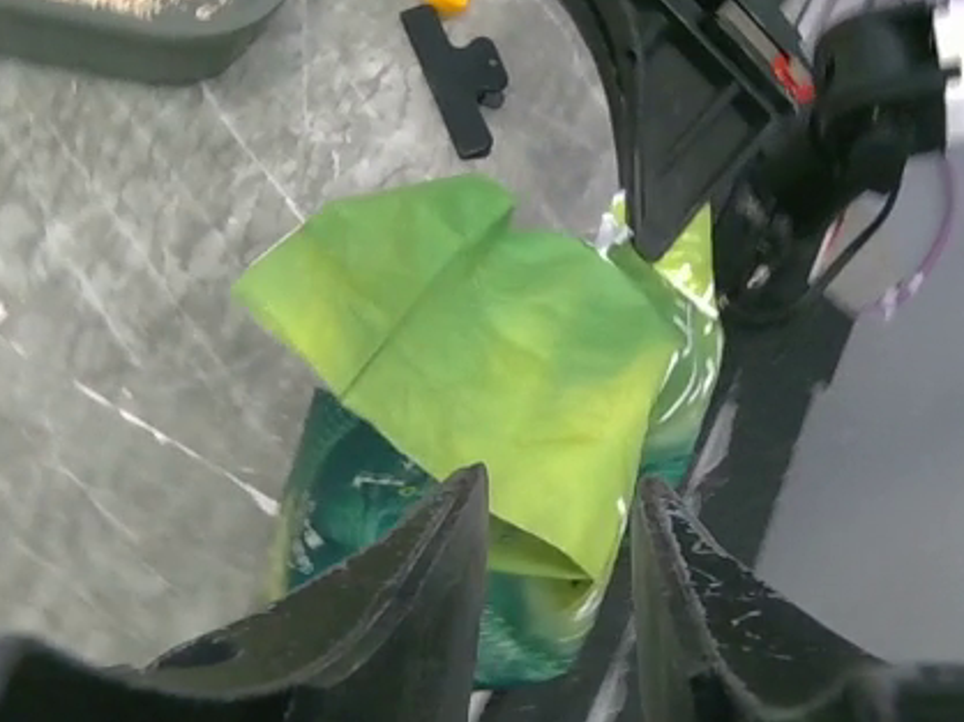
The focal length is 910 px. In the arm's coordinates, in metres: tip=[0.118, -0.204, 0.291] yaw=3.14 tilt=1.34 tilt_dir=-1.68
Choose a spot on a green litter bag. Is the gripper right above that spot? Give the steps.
Green litter bag: pixel (464, 335)
Where the gripper would land: (304, 681)
Offset right in the image ≈ 0.007 m
Offset up in the image ≈ 0.075 m
Image right, in the arm's axes = (cos(yaw), sin(yaw)) = (cos(3.14), sin(3.14)) = (-1.000, 0.002)
Image up, in the arm's axes = (-sin(yaw), cos(yaw)) = (-0.002, -1.000)
Move = offset right * image right + offset up * image up = 0.007 * (-1.000, 0.002) + 0.075 * (-0.002, -1.000) = (-0.007, -0.075) m
Goal = tip + move = (0.118, -0.204) + (-0.007, -0.075) = (0.111, -0.279) m
Distance to move = sqrt((-0.007)^2 + (-0.075)^2) = 0.075 m
Lined up (within 0.02 m)? 0.075 >= 0.02, so no
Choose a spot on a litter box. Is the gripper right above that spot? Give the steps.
Litter box: pixel (176, 47)
Where the gripper would land: (304, 681)
Offset right in the image ≈ -0.102 m
Offset up in the image ≈ 0.266 m
Image right, in the arm's axes = (cos(yaw), sin(yaw)) = (cos(3.14), sin(3.14)) = (-1.000, 0.002)
Image up, in the arm's axes = (-sin(yaw), cos(yaw)) = (-0.002, -1.000)
Move = offset right * image right + offset up * image up = -0.102 * (-1.000, 0.002) + 0.266 * (-0.002, -1.000) = (0.101, -0.266) m
Goal = tip + move = (0.118, -0.204) + (0.101, -0.266) = (0.219, -0.470) m
Distance to move = sqrt(0.101^2 + (-0.266)^2) = 0.285 m
Lined up (within 0.02 m)? 0.285 >= 0.02, so no
